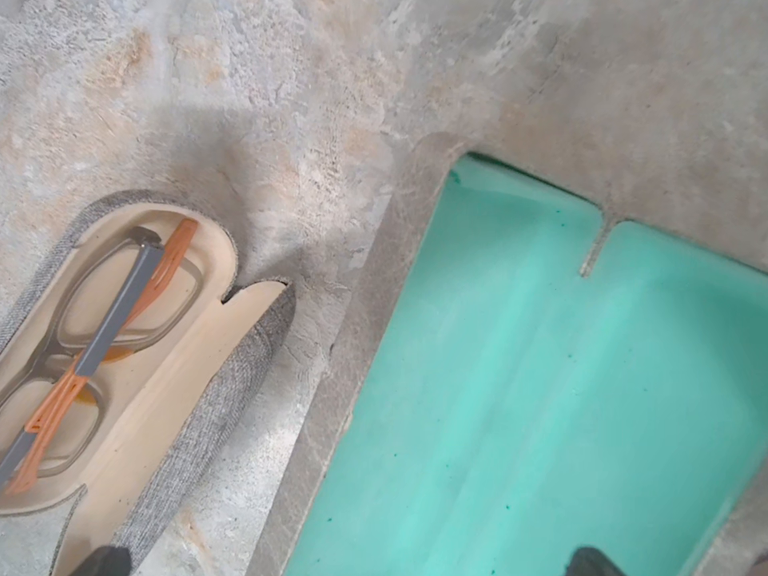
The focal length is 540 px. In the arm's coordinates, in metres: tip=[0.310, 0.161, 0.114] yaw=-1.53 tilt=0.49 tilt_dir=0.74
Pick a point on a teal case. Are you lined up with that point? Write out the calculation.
Teal case: at (576, 406)
Spot straight below the gripper: (432, 397)
Error right in the image ≈ 0.043 m
Error up in the image ≈ 0.000 m
Image right, in the arm's axes = (cos(yaw), sin(yaw)) = (cos(-1.53), sin(-1.53)) = (0.041, -0.999)
Image up, in the arm's axes = (-sin(yaw), cos(yaw)) = (0.999, 0.041)
Move = error right · image right + error up · image up = 0.043 · (0.041, -0.999) + 0.000 · (0.999, 0.041) = (0.002, -0.043) m
Goal = tip + move = (0.310, 0.161) + (0.002, -0.043) = (0.312, 0.118) m
Length of the move = √(0.002² + (-0.043)²) = 0.043 m
Lined up (within 0.02 m)? 0.043 ≥ 0.02, so no
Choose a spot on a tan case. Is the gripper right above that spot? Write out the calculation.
Tan case: at (150, 409)
Spot straight below the gripper: (432, 397)
Error right in the image ≈ -0.118 m
Error up in the image ≈ -0.022 m
Image right, in the arm's axes = (cos(yaw), sin(yaw)) = (cos(-1.53), sin(-1.53)) = (0.041, -0.999)
Image up, in the arm's axes = (-sin(yaw), cos(yaw)) = (0.999, 0.041)
Move = error right · image right + error up · image up = -0.118 · (0.041, -0.999) + (-0.022) · (0.999, 0.041) = (-0.027, 0.117) m
Goal = tip + move = (0.310, 0.161) + (-0.027, 0.117) = (0.283, 0.278) m
Length of the move = √((-0.027)² + 0.117²) = 0.120 m
Lined up (within 0.02 m)? 0.120 ≥ 0.02, so no
